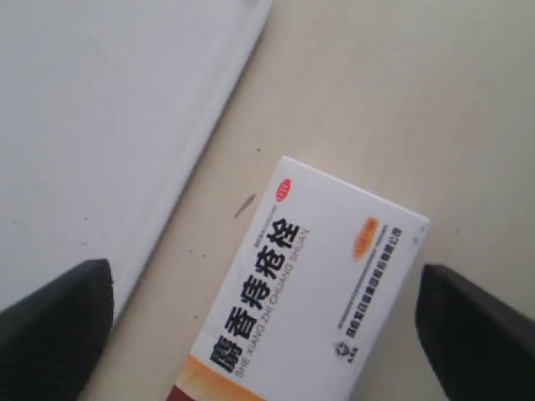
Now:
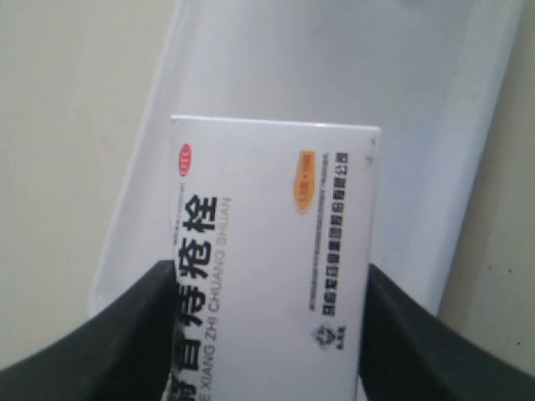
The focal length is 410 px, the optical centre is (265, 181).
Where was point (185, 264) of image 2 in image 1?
moved
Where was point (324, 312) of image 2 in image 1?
moved
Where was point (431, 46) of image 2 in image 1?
[188, 40]
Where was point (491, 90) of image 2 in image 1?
[223, 96]
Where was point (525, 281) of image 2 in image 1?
[212, 265]
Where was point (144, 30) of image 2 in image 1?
out of view
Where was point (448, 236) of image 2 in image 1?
[162, 219]
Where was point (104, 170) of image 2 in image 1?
out of view
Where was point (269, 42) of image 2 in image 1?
out of view
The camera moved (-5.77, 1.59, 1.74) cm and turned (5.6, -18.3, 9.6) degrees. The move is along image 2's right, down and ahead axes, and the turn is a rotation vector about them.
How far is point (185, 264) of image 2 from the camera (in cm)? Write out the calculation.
In image 1: it moved, so can't triangulate
Depth ≈ 9.9 cm
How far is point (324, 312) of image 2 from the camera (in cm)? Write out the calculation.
In image 1: it moved, so can't triangulate
Depth ≈ 9.4 cm
